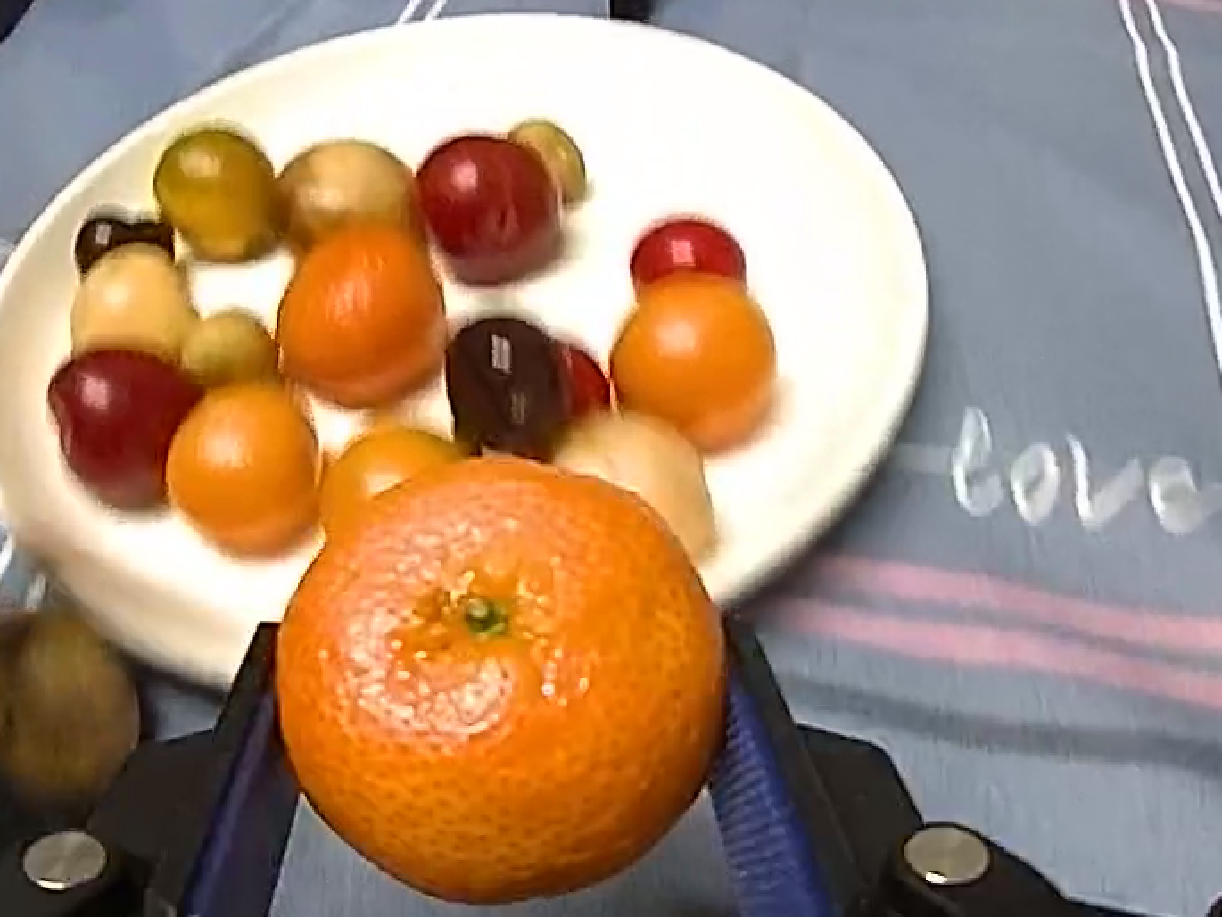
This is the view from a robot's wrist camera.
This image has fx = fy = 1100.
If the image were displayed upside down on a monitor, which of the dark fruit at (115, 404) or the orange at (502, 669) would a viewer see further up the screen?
The orange.
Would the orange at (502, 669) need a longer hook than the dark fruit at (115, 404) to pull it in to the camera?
No.
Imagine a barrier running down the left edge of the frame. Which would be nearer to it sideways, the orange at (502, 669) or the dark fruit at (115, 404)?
The dark fruit.
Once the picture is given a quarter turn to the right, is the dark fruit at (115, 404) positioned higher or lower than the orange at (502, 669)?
Higher.
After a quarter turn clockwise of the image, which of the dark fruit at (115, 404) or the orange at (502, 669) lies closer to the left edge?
The orange.
